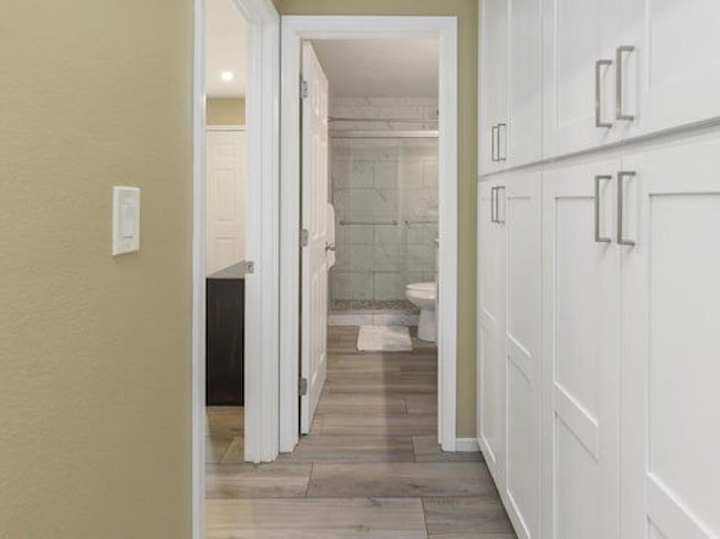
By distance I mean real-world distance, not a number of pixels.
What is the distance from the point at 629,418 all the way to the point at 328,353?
3.76 metres

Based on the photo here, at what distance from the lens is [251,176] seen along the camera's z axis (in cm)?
273

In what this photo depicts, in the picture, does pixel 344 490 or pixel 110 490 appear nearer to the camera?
pixel 110 490

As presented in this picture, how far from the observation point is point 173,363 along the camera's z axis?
1475mm

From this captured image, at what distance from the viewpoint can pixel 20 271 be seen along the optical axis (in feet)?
2.82

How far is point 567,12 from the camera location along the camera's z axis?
148 cm

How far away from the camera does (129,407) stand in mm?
1230

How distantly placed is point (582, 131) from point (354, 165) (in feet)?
17.0

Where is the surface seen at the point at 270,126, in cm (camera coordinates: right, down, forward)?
(-39, -63, 273)

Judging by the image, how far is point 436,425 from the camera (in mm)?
3263

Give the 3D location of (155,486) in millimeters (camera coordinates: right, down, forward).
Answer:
(-445, 472, 1381)

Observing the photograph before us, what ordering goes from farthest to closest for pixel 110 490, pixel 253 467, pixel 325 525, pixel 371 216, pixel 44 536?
1. pixel 371 216
2. pixel 253 467
3. pixel 325 525
4. pixel 110 490
5. pixel 44 536

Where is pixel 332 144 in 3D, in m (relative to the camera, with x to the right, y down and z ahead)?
(-0.28, -1.29, 6.45)

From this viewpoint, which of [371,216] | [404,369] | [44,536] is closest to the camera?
[44,536]

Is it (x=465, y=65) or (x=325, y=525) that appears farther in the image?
(x=465, y=65)

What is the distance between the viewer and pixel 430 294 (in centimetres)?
525

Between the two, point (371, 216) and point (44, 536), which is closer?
point (44, 536)

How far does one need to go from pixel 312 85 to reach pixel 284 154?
1.75 ft

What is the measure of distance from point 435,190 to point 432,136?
579 mm

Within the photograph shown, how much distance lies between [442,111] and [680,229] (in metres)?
2.04

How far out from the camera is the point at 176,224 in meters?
1.48

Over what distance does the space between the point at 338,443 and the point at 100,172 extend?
7.21ft

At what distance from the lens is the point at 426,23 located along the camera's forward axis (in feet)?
9.29
